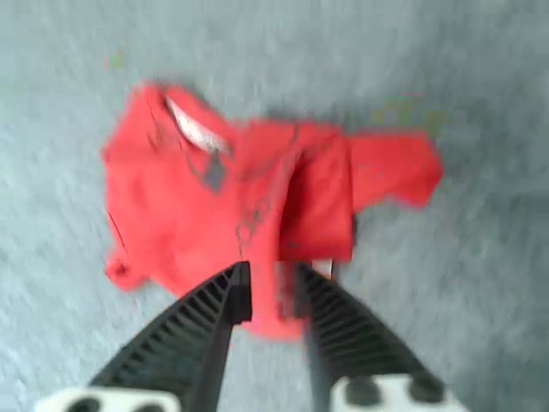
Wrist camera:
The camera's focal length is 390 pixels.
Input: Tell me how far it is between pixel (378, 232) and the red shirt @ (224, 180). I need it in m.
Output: 0.114 m
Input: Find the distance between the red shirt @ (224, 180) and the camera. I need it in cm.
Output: 24.4 cm
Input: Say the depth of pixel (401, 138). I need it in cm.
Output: 24.1 cm
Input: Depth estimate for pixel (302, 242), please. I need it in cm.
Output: 24.7 cm
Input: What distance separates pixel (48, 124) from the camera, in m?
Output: 0.339 m
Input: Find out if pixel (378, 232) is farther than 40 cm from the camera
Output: nope
